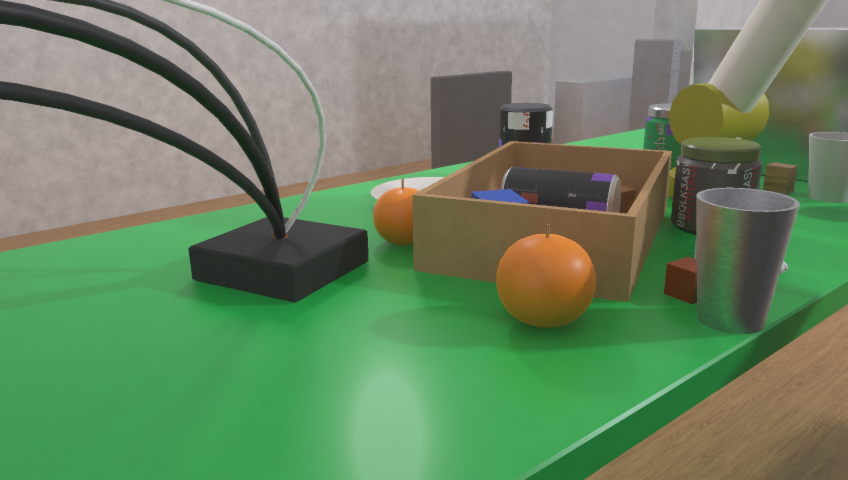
depth of the cup seen at [828, 167]: 85cm
the block seen at [682, 280] depth from viewpoint: 57cm
3D dist the cup seen at [828, 167] to the block seen at [682, 280]: 42cm
